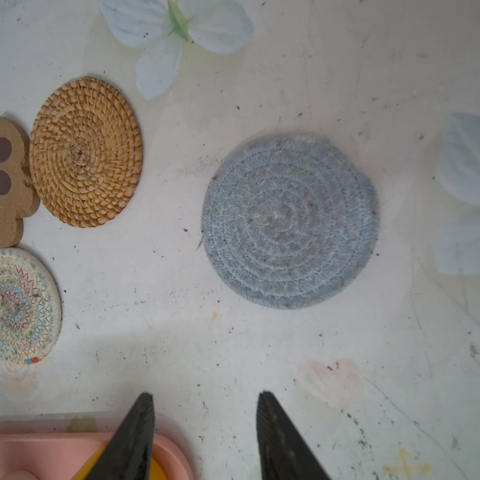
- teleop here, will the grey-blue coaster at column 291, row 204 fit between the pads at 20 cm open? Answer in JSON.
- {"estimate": true}
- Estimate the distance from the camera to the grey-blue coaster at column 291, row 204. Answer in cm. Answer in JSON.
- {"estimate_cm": 17.1}
